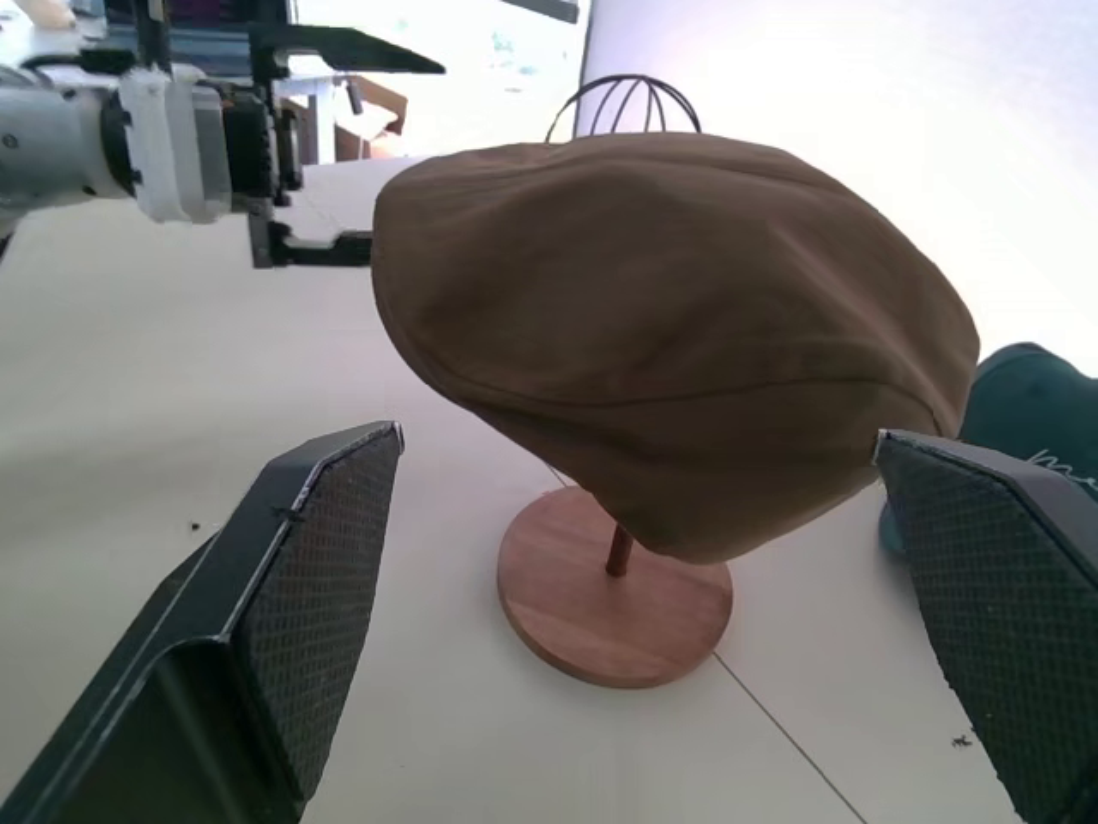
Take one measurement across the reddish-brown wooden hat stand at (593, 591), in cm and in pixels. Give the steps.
True size ≈ 13.2 cm
Endpoints: (502, 544), (710, 652)
Size in pixels = sqrt((710 - 502)^2 + (652 - 544)^2) = 234 px
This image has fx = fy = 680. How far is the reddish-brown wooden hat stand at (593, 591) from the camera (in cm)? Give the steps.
Distance from the camera = focal length * true size / size in pixels = 680 * 13.2 / 234 = 38.4 cm
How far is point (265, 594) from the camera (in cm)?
6.2
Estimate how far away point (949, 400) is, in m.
0.231
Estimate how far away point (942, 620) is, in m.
0.086
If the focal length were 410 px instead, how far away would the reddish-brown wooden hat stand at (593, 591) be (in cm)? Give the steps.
Distance from the camera = focal length * true size / size in pixels = 410 * 13.2 / 234 = 23.1 cm
